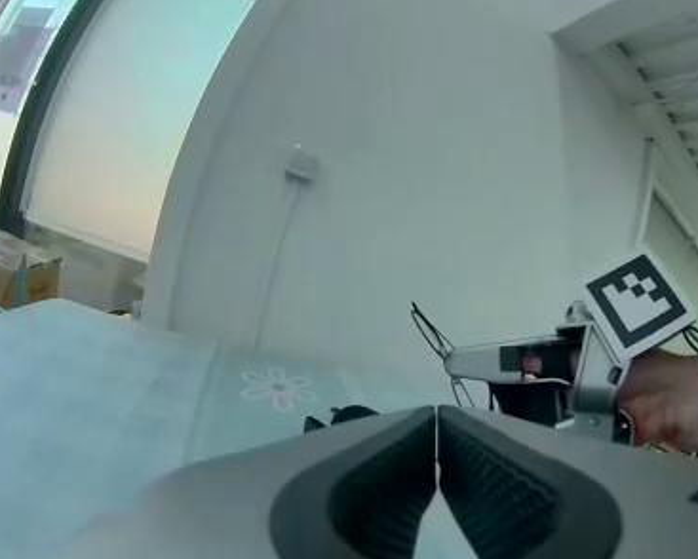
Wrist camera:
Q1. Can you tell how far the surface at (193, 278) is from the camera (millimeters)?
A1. 908 mm.

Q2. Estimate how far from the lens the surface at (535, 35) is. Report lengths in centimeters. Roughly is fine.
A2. 91 cm.

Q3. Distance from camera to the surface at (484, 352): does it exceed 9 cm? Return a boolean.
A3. True

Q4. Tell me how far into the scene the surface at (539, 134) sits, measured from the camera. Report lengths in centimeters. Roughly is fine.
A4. 100 cm.

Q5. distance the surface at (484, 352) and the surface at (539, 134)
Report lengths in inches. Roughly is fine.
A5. 51 in.

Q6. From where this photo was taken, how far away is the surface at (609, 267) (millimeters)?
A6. 139 mm.

